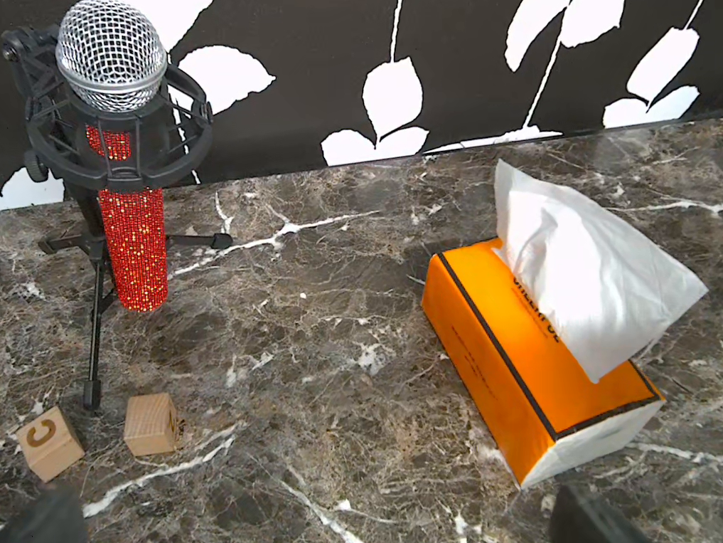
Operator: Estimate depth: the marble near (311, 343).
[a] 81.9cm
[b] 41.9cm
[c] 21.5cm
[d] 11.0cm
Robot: b
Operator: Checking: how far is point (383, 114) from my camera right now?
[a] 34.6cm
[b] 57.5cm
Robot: b
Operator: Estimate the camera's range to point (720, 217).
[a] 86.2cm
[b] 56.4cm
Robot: b
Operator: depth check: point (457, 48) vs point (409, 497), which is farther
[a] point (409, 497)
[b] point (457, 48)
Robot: b
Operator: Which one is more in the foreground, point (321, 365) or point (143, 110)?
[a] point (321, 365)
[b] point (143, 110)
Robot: b
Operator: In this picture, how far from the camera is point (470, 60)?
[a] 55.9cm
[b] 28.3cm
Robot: a
